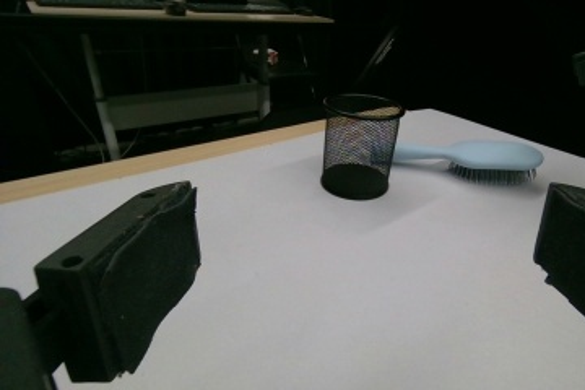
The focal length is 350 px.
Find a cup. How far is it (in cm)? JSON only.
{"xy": [350, 173], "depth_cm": 38.8}
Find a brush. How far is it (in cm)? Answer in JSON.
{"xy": [501, 163], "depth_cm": 43.8}
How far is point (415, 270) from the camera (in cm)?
30.8
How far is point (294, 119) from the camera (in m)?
1.27
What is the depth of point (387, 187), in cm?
42.7
